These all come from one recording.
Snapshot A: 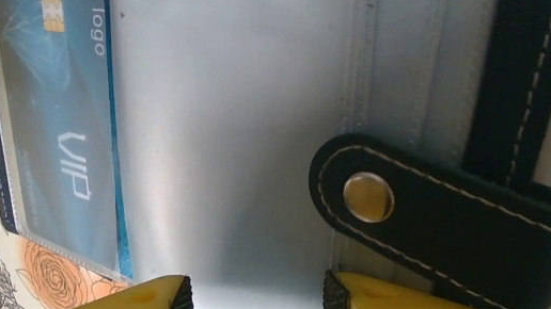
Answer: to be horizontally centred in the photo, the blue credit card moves right.
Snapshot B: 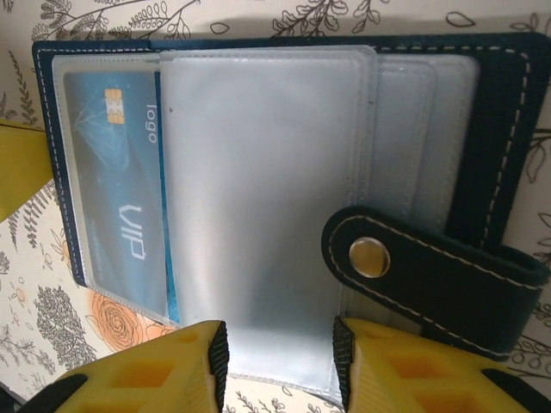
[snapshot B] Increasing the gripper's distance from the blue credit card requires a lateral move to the right.
